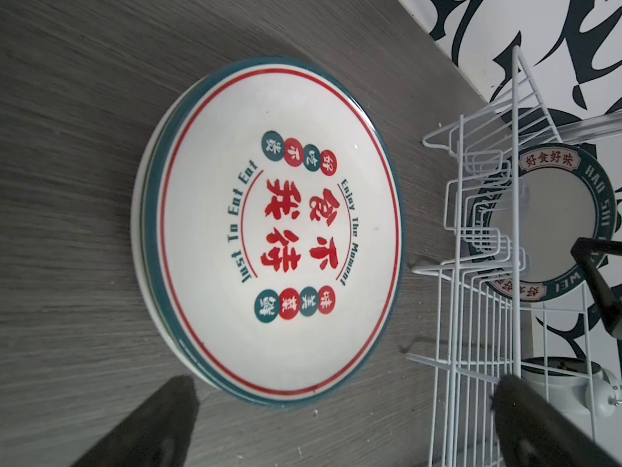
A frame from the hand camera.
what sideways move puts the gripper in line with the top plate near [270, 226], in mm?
Left 44 mm
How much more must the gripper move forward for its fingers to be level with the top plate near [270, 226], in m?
0.121 m
